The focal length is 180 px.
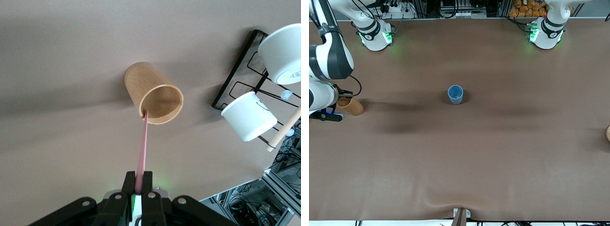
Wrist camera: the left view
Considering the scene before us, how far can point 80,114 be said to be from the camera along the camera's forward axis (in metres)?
0.413

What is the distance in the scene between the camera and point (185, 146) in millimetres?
596

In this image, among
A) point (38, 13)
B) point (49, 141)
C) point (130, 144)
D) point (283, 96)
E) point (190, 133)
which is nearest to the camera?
point (38, 13)

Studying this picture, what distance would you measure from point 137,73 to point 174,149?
31.5 cm

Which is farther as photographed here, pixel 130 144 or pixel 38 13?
pixel 130 144

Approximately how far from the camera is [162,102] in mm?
372

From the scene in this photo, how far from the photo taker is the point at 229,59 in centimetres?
47.2

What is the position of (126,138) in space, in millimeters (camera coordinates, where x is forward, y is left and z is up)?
(493, 68, -66)

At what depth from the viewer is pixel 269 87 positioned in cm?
57.8

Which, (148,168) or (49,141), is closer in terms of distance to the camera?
(49,141)

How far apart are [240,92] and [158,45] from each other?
0.301 meters

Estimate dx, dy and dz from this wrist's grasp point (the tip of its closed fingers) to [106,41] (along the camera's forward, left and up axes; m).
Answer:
(0.188, 0.077, 0.199)

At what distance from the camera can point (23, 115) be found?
0.370m

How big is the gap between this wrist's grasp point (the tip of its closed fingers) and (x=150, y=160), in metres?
0.419

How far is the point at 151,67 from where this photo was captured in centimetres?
37.0

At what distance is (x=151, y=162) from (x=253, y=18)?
0.480 meters

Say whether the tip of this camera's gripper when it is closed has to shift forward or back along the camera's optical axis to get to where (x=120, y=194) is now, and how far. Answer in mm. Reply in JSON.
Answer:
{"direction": "back", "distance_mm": 46}

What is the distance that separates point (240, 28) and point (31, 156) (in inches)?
23.04

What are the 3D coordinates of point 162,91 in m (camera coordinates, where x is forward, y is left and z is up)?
(0.384, -0.023, 0.047)

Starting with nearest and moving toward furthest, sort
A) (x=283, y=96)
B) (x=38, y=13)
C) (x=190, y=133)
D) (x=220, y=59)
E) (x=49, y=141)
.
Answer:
(x=38, y=13), (x=283, y=96), (x=49, y=141), (x=220, y=59), (x=190, y=133)

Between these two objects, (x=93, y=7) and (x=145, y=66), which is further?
(x=145, y=66)

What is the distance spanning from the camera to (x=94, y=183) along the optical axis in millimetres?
542

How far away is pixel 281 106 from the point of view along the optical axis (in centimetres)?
65.6

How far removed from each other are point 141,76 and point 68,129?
220 millimetres

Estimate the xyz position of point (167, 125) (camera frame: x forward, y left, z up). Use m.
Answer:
(0.520, -0.045, -0.033)

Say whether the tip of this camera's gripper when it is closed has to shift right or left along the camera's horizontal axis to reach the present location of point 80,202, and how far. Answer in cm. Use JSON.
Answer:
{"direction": "left", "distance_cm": 3.1}

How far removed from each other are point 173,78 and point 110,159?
0.923 ft
